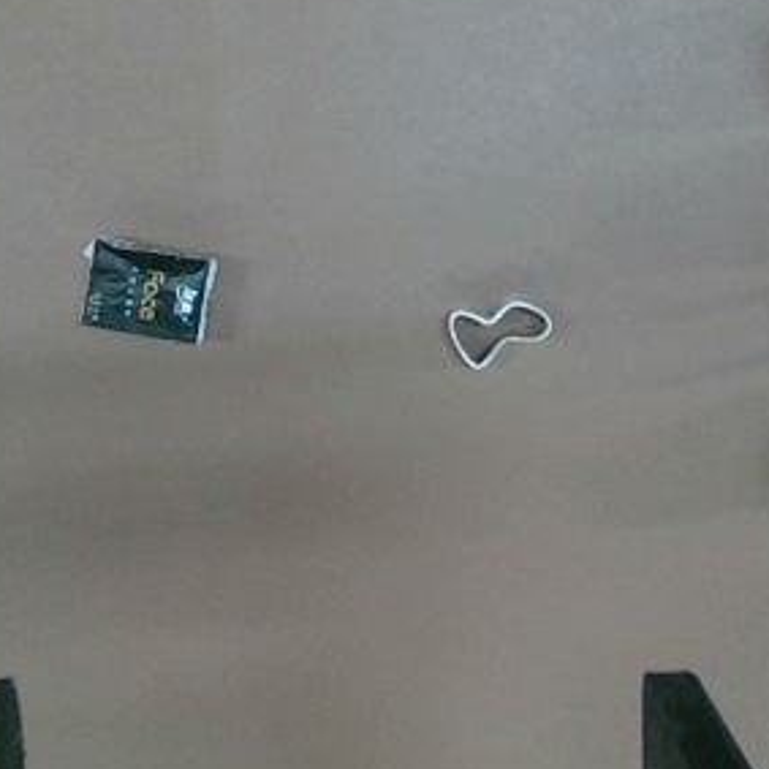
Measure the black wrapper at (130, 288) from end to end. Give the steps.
Real span ≈ 7.6 cm
Edges: (88, 281), (208, 302)
Span in pixels = sqrt((208 - 88)^2 + (302 - 281)^2) = 122 px
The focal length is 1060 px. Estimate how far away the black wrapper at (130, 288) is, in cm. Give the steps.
Depth = focal length * real span / span in pixels = 1060 * 7.6 / 122 = 66.0 cm
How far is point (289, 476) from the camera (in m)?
0.677
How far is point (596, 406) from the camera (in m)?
0.667
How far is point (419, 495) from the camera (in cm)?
67.7
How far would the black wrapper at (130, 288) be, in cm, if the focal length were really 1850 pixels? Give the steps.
Depth = focal length * real span / span in pixels = 1850 * 7.6 / 122 = 115.2 cm
